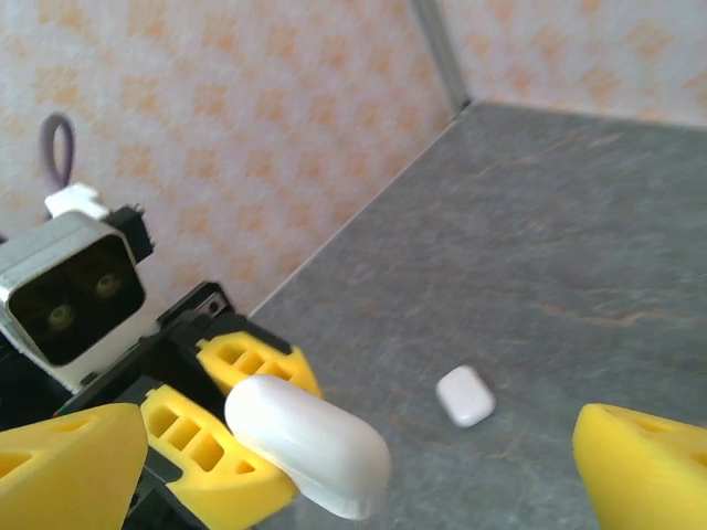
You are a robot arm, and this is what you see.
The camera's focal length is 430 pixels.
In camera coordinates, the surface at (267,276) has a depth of 80.8 centimeters.
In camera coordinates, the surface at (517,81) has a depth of 74.0 centimeters.
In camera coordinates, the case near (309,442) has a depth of 13.3 centimeters.
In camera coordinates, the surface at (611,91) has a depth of 61.5 centimeters.
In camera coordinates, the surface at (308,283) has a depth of 70.9 centimeters.
